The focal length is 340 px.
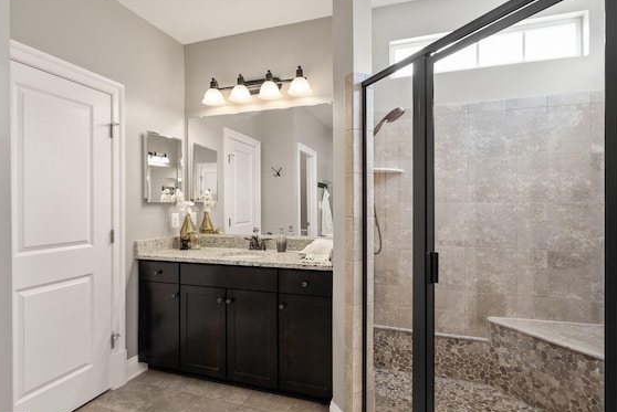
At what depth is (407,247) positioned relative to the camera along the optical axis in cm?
164

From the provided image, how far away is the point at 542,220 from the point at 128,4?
9.71ft

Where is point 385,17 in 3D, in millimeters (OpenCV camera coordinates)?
(601, -1483, 2686)

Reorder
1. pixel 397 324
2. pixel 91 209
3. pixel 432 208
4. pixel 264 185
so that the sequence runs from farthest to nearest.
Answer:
pixel 264 185 > pixel 91 209 > pixel 397 324 > pixel 432 208

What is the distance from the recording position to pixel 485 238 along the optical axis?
74.7 inches

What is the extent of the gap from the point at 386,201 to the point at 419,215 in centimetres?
30

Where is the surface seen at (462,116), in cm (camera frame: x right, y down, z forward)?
(80, -47, 179)

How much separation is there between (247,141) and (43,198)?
146 cm

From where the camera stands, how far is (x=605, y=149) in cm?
90

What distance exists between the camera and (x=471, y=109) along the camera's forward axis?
189 centimetres

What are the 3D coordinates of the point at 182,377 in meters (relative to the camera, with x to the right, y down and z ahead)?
(-0.92, 1.25, 2.53)

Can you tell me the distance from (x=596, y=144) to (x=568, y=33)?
2.28ft

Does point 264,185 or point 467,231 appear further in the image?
point 264,185

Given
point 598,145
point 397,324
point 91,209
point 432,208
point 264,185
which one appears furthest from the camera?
point 264,185

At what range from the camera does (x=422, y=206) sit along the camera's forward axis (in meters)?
1.50

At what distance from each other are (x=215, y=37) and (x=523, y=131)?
8.12 feet

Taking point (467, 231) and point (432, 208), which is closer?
point (432, 208)

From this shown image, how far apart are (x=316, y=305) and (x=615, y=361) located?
1487 mm

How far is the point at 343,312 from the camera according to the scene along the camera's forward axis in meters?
1.91

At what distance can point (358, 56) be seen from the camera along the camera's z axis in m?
1.82

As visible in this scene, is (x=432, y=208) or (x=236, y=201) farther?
(x=236, y=201)

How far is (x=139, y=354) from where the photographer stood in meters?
2.59

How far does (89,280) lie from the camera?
2.24 metres
